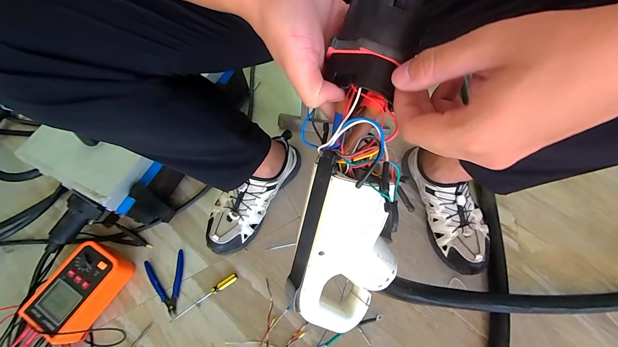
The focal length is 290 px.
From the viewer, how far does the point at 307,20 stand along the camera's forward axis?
0.196 m

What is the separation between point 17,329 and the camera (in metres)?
0.558

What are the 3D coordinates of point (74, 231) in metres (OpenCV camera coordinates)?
(-0.482, 0.119, 0.592)

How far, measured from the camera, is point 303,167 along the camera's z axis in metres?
0.688

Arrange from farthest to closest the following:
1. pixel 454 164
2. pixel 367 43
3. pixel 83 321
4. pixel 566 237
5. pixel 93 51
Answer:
pixel 566 237 > pixel 83 321 > pixel 454 164 > pixel 93 51 > pixel 367 43

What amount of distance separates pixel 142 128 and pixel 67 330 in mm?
469

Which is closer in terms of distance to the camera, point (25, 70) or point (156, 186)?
point (25, 70)

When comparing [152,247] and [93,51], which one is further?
[152,247]

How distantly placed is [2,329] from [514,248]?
1.012m

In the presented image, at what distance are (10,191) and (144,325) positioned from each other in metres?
0.483

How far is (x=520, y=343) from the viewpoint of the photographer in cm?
52.3

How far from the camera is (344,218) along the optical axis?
245 mm

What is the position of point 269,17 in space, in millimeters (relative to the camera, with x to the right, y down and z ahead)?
(-27, -105, 194)

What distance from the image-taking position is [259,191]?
0.562 meters

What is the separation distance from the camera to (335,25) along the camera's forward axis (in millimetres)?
250

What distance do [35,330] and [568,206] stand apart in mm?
1083

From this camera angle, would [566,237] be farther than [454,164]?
Yes

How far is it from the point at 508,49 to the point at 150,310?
0.684 m

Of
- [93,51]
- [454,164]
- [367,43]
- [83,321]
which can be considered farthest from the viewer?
[83,321]

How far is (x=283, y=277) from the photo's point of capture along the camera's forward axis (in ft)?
1.898

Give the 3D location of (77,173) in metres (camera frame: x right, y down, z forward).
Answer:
(-0.421, 0.000, 0.525)

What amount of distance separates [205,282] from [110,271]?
0.580 feet

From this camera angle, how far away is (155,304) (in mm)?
577
